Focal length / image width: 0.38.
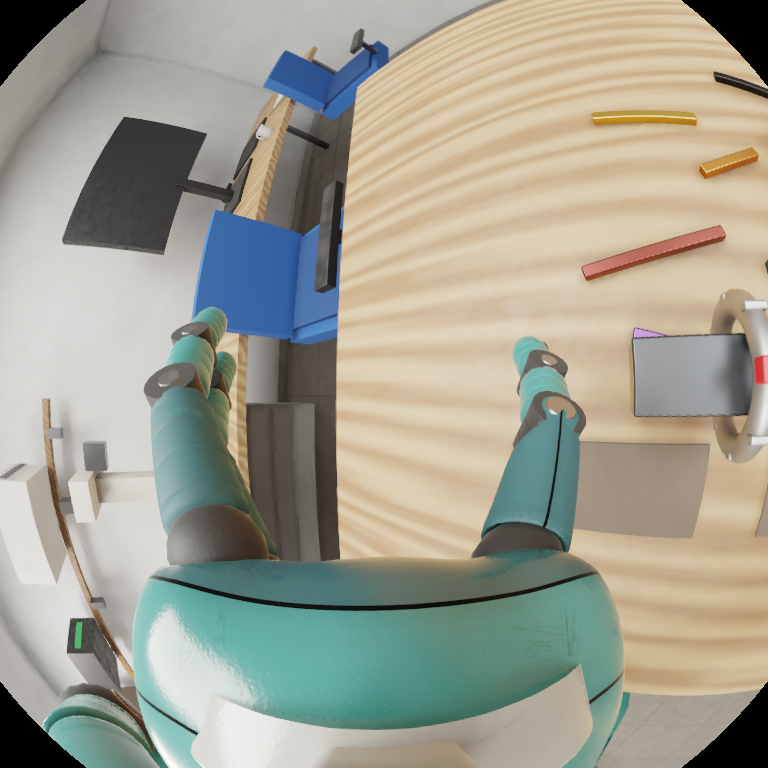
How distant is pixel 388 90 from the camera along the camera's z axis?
1.440 feet

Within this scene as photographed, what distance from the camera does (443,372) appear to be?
35.1cm

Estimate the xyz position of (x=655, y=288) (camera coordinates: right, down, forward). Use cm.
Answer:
(25.0, -8.8, 17.6)

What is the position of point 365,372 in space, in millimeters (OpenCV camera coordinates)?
(-29, -18, 452)

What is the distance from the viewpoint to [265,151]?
1.11m

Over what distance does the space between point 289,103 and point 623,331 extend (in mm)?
1868

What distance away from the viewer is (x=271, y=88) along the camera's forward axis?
90.6 centimetres

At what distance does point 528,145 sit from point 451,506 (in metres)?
0.47

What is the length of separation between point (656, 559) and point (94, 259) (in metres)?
2.67

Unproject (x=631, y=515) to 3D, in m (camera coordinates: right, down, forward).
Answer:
(0.229, 0.122, 0.183)

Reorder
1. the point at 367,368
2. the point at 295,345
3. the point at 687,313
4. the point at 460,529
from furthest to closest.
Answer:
the point at 295,345, the point at 367,368, the point at 460,529, the point at 687,313

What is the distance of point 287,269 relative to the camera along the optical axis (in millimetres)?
1028

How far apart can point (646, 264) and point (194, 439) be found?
33.7 cm

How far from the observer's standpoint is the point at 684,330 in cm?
15.8

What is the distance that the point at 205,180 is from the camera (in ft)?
5.57

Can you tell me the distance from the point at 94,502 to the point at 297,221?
2.62m

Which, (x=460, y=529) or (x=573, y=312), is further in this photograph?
(x=460, y=529)

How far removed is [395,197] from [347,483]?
0.49 meters

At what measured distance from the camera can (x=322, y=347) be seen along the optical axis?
1.95m

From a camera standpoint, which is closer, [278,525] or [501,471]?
[501,471]

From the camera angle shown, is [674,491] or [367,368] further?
[367,368]

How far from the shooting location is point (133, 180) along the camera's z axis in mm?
931

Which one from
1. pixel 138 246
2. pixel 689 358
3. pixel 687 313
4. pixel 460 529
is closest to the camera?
pixel 689 358
